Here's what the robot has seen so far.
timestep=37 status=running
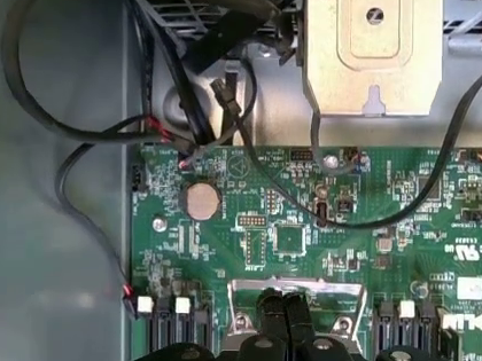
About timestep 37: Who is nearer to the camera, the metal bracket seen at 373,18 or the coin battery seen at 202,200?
metal bracket
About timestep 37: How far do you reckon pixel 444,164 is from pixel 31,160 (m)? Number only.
0.184
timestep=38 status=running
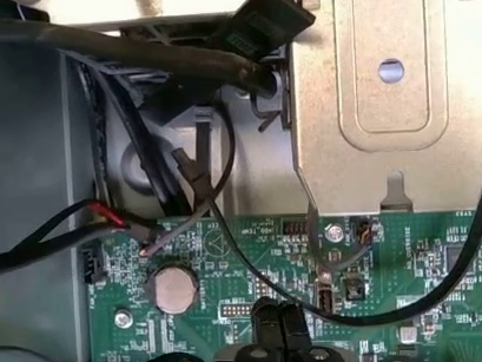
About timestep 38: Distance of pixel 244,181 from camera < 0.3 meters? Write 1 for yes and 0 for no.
1
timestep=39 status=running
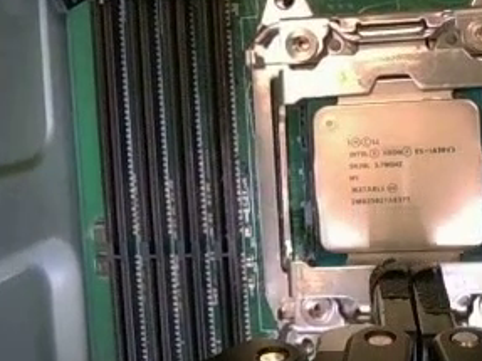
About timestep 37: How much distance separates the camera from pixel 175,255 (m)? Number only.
0.254
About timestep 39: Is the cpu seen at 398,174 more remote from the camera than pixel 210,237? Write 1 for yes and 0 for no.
0
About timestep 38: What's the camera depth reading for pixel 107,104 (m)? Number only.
0.220
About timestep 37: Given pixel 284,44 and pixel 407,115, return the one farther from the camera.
pixel 284,44
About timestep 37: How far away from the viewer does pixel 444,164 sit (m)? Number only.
0.220
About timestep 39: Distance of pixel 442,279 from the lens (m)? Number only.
0.149
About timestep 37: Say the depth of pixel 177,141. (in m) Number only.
0.218
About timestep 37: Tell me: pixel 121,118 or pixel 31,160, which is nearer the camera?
pixel 31,160
